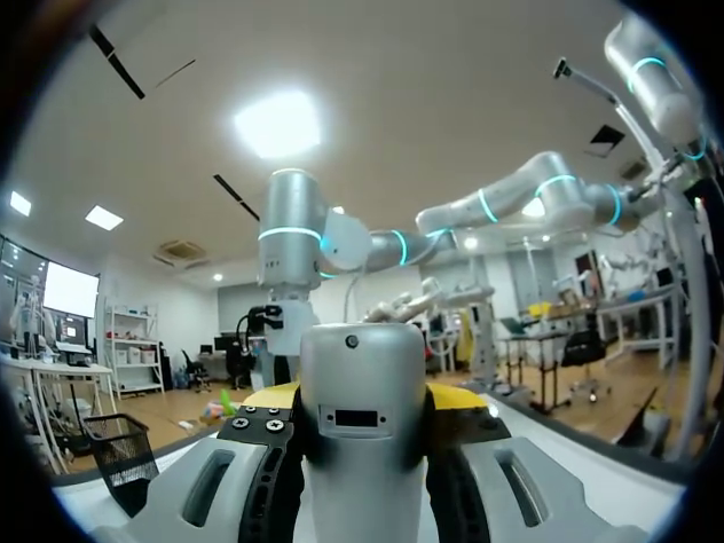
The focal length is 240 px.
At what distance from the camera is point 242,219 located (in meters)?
3.02

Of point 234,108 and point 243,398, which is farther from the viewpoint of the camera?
point 243,398

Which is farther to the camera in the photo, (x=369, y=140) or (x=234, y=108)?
(x=369, y=140)

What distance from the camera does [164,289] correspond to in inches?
152.10

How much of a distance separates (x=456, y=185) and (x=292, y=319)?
3048mm

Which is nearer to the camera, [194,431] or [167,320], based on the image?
[194,431]

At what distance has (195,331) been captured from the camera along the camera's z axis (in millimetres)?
4481

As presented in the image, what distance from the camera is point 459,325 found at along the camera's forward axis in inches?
176.37

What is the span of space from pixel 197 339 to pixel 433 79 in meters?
6.10

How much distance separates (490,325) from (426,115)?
1.99 metres

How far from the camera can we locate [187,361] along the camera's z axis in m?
3.96

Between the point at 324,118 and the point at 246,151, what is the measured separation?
798mm

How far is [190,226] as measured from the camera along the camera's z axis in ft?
9.27

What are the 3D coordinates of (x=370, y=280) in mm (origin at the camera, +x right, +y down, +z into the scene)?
(176, 176, 4971)

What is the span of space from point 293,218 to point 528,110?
8.180 ft

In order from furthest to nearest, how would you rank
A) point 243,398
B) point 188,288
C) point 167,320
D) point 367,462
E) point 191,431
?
point 188,288 → point 167,320 → point 243,398 → point 191,431 → point 367,462

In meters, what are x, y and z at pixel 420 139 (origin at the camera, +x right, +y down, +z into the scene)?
(0.559, -1.287, 2.054)

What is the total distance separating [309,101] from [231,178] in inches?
48.07

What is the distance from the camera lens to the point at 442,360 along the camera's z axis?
4222 millimetres

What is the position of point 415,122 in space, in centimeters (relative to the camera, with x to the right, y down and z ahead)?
(46.2, -133.9, 183.4)

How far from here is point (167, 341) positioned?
11.985ft

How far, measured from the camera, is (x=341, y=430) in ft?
0.23

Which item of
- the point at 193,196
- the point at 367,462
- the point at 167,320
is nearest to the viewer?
the point at 367,462
